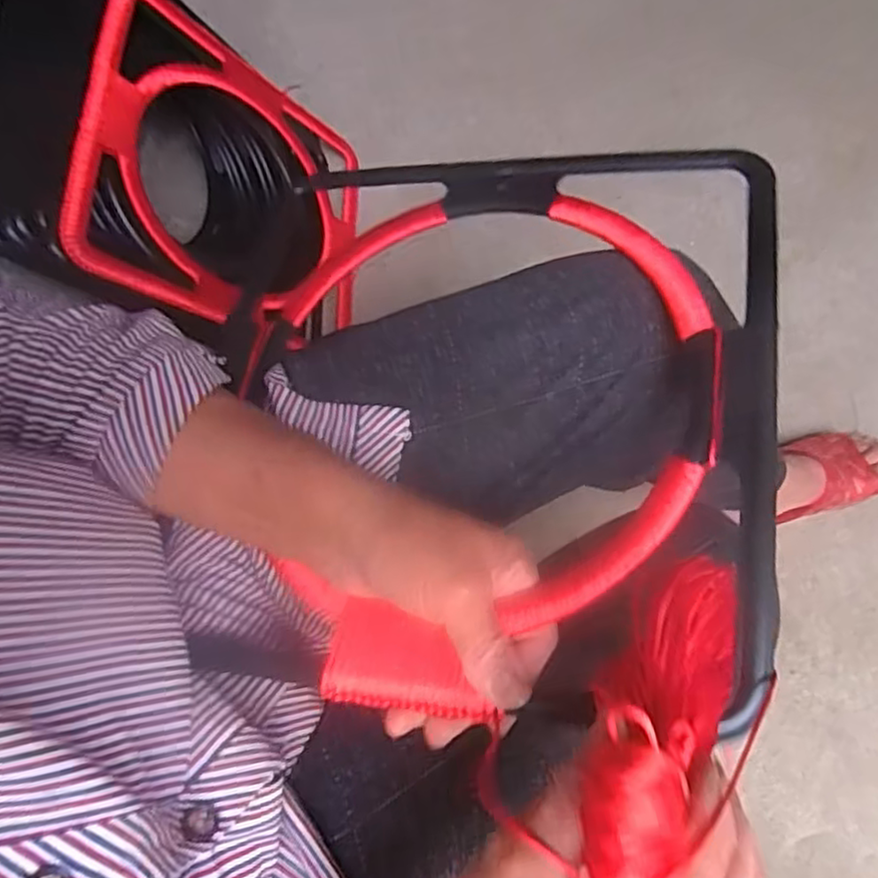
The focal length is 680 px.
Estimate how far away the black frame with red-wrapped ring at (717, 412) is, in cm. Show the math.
Endpoints: (485, 163), (485, 724)
Real size ≈ 31.0 cm
Size in the image = 724 - 163 = 561 px
Depth = focal length × real size / size in the image = 680 × 31.0 / 561 = 37.6 cm
